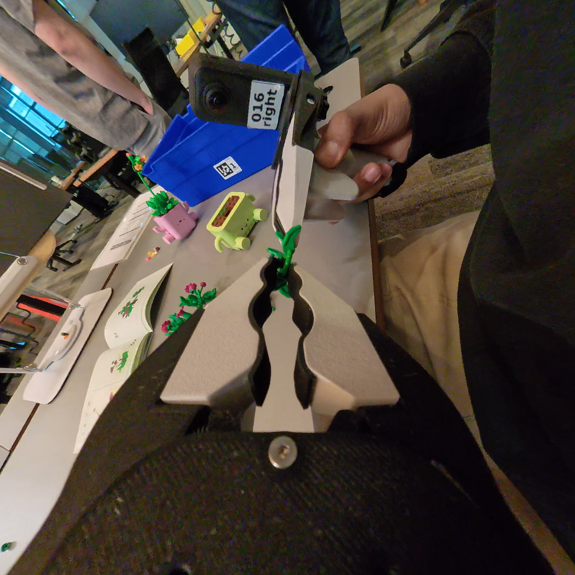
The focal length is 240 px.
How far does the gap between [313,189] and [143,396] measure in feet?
0.491

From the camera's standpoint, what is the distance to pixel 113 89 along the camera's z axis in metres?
0.893

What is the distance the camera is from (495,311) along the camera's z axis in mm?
131

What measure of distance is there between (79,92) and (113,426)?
4.319 feet

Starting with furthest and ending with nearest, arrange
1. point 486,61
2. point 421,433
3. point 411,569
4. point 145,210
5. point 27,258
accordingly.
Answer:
point 145,210, point 27,258, point 486,61, point 421,433, point 411,569

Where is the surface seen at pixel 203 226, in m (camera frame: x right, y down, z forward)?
(-0.149, -0.108, 0.428)

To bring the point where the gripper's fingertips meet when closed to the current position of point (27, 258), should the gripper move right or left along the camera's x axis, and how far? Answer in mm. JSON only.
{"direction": "left", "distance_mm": 405}

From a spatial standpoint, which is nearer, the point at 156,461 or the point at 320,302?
the point at 156,461

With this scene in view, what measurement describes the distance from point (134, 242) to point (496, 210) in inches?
26.23

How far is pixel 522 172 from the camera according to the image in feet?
0.359

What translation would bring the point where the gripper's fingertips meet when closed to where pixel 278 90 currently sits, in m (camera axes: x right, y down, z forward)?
(-0.008, -0.159, 0.060)

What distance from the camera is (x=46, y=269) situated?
15.281ft

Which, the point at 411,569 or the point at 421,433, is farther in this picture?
the point at 421,433

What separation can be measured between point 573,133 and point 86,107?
4.425 feet

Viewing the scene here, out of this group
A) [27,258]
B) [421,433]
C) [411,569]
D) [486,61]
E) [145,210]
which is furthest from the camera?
[145,210]

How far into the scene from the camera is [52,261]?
4566 mm

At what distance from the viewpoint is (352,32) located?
7.670ft

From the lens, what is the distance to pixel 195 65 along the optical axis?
187 millimetres

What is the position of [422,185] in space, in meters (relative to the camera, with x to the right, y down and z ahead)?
(0.593, -0.448, 1.063)

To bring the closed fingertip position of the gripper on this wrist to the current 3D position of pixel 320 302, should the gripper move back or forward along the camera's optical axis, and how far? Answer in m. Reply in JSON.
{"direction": "back", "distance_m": 0.053}

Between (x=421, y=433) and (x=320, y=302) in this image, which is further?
(x=320, y=302)

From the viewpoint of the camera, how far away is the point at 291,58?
42.6 centimetres

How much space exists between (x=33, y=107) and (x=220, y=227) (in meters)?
7.094

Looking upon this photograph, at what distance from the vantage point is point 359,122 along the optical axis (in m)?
0.181

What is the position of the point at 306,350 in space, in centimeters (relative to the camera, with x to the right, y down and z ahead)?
(0.6, 2.0, 7.9)

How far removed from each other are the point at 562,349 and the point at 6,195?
25.64 inches

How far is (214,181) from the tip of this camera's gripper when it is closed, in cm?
36.2
